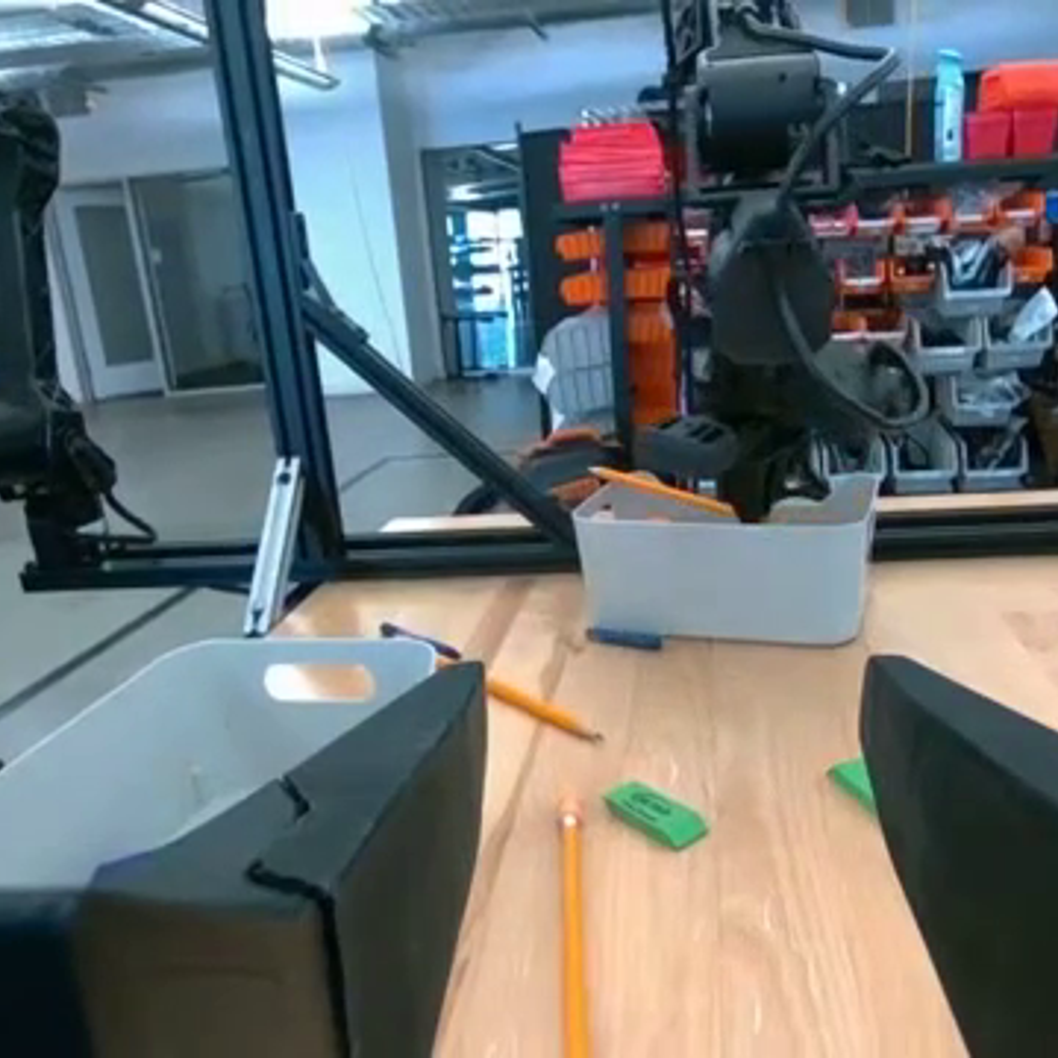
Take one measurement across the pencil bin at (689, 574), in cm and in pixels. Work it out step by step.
Actual size ≈ 17.7 cm
Edge pixels: (583, 559), (868, 559)
Size in the image = 868 - 583 = 285 px
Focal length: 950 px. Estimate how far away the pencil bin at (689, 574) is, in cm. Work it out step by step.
Depth = focal length × actual size / size in the image = 950 × 17.7 / 285 = 59.0 cm
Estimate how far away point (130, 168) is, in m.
4.757
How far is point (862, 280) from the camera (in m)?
2.136
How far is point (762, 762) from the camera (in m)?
0.468
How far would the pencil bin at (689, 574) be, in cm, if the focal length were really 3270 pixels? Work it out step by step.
Depth = focal length × actual size / size in the image = 3270 × 17.7 / 285 = 203.1 cm
